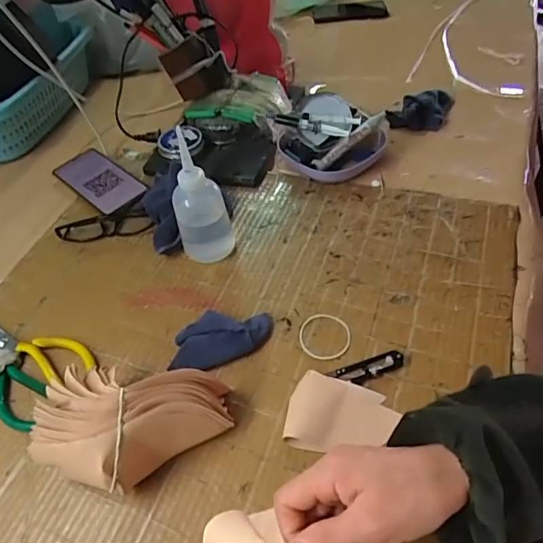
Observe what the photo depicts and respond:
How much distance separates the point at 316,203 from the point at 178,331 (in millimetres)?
260

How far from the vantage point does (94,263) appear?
24.95 inches

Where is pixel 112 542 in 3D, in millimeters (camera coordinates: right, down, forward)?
(-135, 230, 410)

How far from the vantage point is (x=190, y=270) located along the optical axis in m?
0.604

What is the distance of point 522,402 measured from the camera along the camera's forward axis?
0.346 metres

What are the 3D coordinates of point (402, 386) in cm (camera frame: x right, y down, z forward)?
(12.9, 11.3, 47.7)

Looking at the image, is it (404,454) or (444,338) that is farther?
(444,338)

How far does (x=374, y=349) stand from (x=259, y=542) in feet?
0.806

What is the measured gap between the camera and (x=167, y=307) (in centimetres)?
57.3

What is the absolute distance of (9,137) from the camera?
77.6 centimetres

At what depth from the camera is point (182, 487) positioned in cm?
43.6

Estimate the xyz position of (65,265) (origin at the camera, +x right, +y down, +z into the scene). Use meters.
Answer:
(-0.269, -0.008, 0.634)

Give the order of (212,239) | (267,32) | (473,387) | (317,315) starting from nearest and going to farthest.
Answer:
(473,387) → (317,315) → (212,239) → (267,32)

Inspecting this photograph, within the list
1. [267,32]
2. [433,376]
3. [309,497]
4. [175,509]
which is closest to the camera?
[309,497]

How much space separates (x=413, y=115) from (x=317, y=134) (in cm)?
18.0

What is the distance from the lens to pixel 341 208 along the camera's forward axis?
65.0cm

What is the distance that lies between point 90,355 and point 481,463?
0.405 metres

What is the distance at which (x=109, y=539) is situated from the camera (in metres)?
0.412

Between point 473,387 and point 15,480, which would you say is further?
point 15,480

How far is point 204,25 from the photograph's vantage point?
28.56 inches

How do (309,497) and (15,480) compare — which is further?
(15,480)

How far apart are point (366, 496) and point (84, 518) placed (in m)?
0.273

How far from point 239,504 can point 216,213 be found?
12.77 inches
